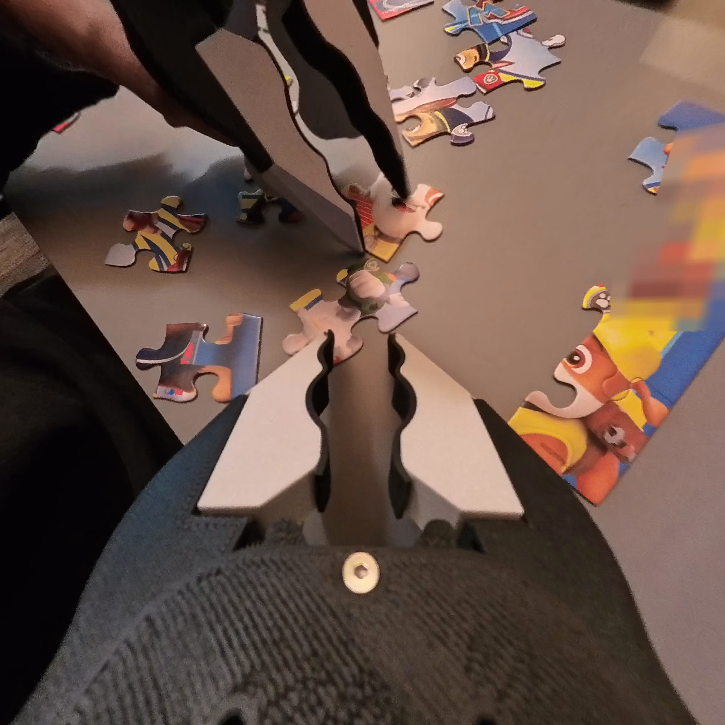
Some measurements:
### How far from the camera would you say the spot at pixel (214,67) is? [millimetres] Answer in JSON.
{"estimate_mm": 110}

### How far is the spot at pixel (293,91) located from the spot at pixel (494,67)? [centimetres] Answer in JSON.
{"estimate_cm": 14.4}

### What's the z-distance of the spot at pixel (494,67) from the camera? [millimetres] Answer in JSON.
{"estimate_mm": 212}

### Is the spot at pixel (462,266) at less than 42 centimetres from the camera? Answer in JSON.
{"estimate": true}

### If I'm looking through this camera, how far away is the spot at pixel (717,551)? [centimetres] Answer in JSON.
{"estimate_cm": 11.9}

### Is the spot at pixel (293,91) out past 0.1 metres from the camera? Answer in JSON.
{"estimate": true}

